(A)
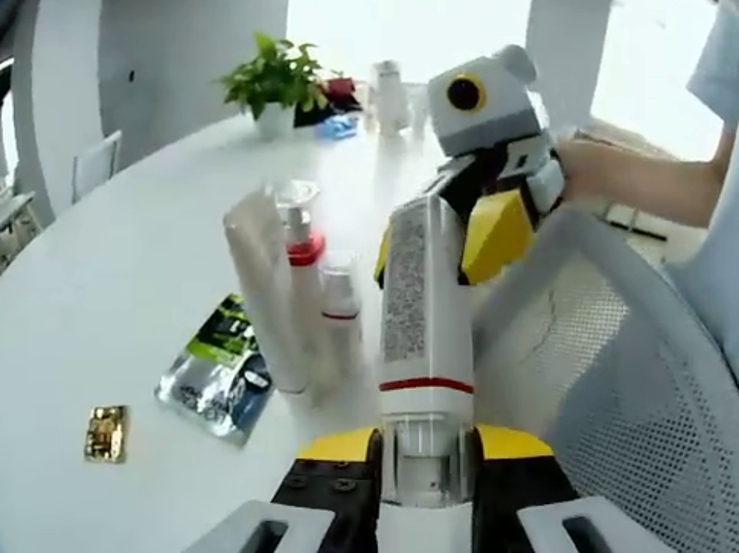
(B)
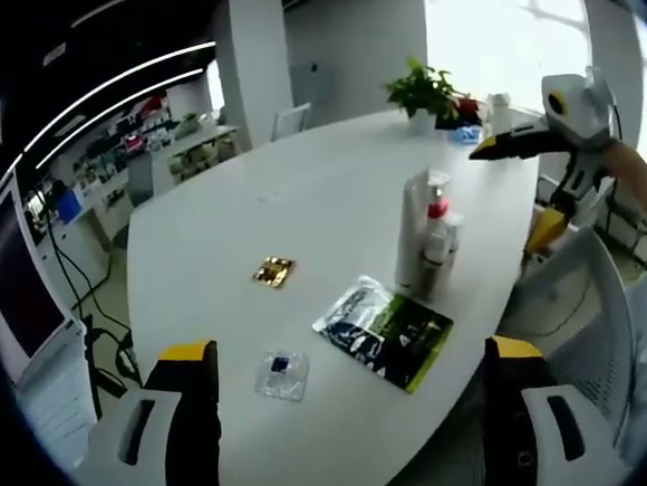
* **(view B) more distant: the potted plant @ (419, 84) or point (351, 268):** the potted plant @ (419, 84)
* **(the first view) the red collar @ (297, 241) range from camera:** 21.7 centimeters
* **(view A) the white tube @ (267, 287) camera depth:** 17.2 centimeters
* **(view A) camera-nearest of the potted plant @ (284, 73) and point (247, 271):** point (247, 271)
